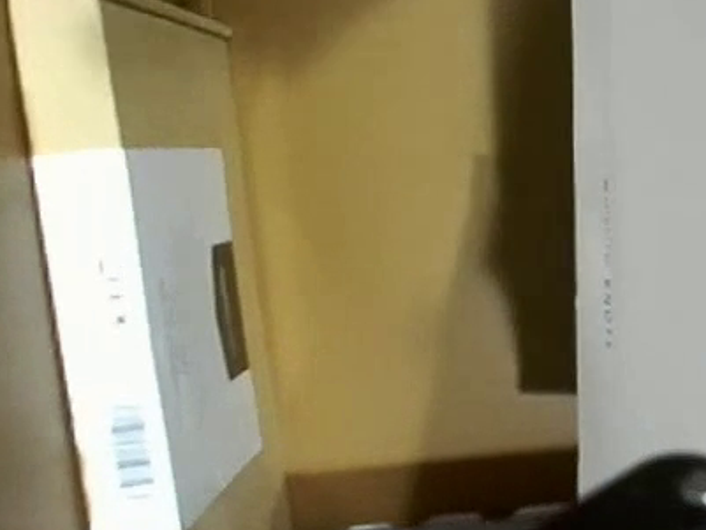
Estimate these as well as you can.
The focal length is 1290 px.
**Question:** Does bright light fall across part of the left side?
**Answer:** Yes, a bright strip of light runs down the left side.

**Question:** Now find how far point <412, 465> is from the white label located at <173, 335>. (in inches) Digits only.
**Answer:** 6.1

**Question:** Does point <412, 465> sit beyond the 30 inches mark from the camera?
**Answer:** No.

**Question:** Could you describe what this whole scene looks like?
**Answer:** The view is a blurry close-up of tan, cardboard-like surfaces with strong light and shadow across them. A white label with a barcode is on the left, and a pale panel with a line of small print stands on the right. A shiny black shape pokes in at the lower right corner.

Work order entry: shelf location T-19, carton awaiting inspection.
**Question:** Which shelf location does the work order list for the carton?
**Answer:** The work order lists shelf location T-19.

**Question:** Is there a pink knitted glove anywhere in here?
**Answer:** No, there isn't.

